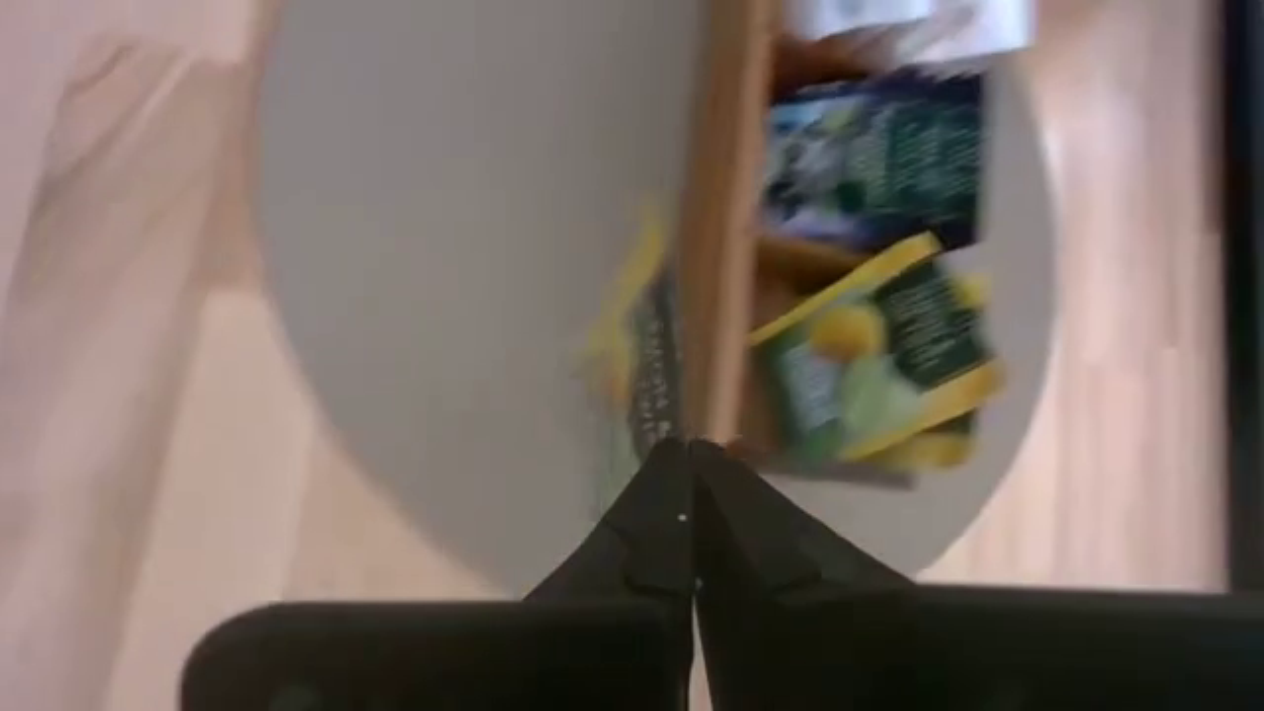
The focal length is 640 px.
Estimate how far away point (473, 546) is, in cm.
23.0
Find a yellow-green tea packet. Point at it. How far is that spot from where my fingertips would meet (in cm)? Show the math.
Where the fingertips would meet: pixel (688, 470), depth ≈ 10.9 cm
Yellow-green tea packet: pixel (879, 366), depth ≈ 21.0 cm
Forward = object depth - fingertip depth = 21.0 - 10.9 = 10.1 cm
Right of the fingertips ≈ 7.3 cm
Down from the fingertips ≈ -1.7 cm
Straight-line distance = √(forward² + right² + down²) = √(10.1² + 7.3² + (-1.7)²) = 12.6 cm
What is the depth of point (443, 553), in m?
0.228
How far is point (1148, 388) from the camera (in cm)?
35.8
